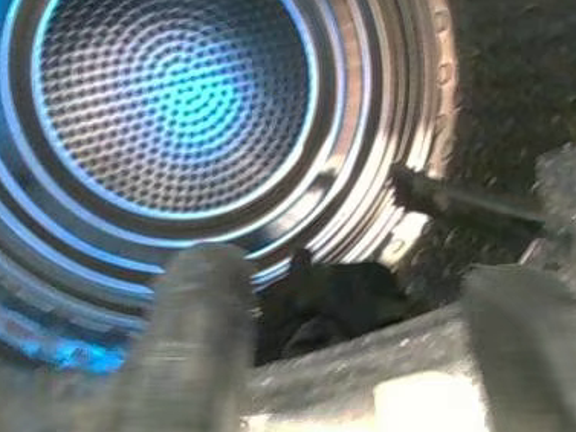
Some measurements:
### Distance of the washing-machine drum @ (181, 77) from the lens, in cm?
73.4 cm

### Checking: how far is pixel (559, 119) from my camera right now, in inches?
22.2 in

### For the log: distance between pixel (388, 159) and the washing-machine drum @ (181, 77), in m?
0.268 m

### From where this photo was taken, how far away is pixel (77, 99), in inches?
27.9 in

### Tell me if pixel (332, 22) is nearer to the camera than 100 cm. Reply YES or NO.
YES

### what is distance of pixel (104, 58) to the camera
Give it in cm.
70.7 cm

